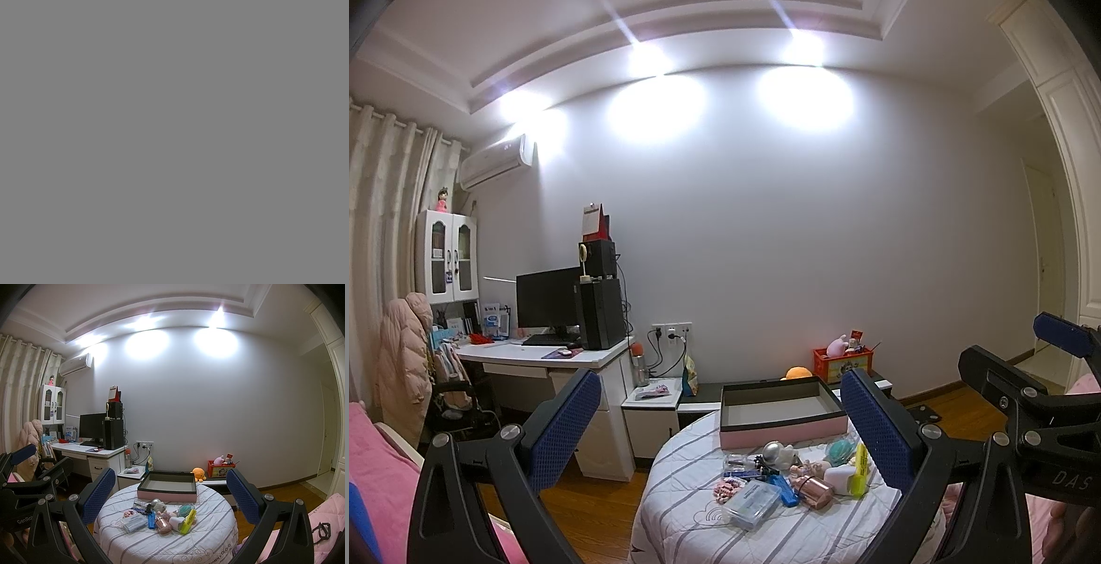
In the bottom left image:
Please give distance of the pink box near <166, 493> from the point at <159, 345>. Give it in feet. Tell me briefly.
Best guess: 6.2 feet.
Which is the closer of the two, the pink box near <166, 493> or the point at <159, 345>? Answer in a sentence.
The pink box near <166, 493> is closest.
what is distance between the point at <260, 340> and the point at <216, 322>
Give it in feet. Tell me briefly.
About 2.7 feet apart.
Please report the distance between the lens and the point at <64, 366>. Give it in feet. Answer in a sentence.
I'd estimate 5.6 feet.
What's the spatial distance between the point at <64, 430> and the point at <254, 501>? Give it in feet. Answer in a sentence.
I get 9.1 feet.
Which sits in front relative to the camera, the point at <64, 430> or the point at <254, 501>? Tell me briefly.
Looks like the point at <254, 501>.
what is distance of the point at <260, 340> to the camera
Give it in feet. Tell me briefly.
Estimated at 4.6 feet.
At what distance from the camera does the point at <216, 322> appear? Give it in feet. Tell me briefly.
Roughly 4.5 feet.
